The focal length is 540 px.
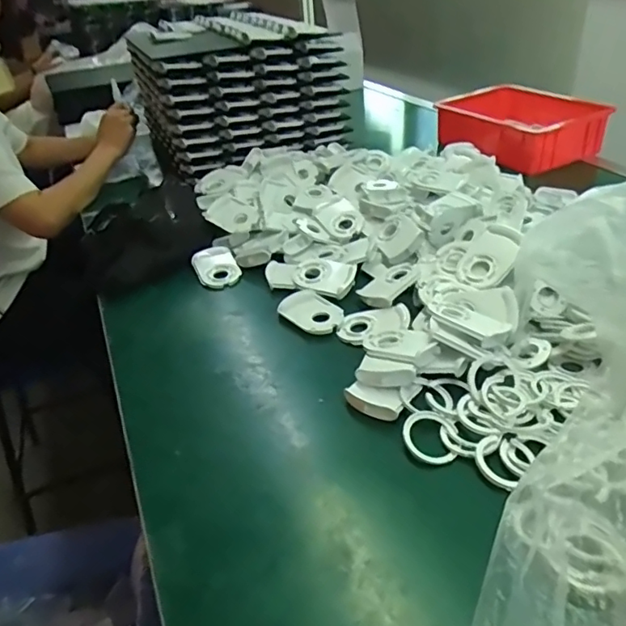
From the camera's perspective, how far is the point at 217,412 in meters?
0.550

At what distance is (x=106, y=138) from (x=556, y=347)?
97.3cm

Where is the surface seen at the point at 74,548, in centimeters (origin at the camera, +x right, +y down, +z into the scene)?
(-50.8, 50.3, 115.1)

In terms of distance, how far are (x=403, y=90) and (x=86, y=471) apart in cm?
219.3

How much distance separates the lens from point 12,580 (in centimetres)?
112.2

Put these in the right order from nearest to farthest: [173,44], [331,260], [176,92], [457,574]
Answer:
[457,574]
[331,260]
[176,92]
[173,44]

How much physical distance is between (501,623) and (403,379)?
23.7 cm

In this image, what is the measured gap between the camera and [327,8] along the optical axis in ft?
5.703

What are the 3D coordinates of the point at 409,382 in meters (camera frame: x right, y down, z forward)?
(0.094, 0.068, 0.526)

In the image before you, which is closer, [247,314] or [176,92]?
[247,314]

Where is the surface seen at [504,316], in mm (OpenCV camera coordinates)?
(201, 4, 567)

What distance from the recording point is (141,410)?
0.568 meters

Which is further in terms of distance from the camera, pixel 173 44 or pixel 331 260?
pixel 173 44

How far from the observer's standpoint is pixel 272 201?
0.878 meters

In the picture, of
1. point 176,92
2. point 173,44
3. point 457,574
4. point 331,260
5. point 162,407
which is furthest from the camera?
point 173,44

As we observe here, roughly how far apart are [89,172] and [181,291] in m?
0.474

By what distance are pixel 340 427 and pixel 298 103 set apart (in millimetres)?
811

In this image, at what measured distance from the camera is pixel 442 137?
117.7cm

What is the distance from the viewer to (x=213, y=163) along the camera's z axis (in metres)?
1.104

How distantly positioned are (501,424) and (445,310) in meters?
0.139

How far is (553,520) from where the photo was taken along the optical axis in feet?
1.342

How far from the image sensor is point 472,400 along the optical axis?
0.512 metres

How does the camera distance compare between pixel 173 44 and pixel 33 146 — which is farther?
pixel 33 146
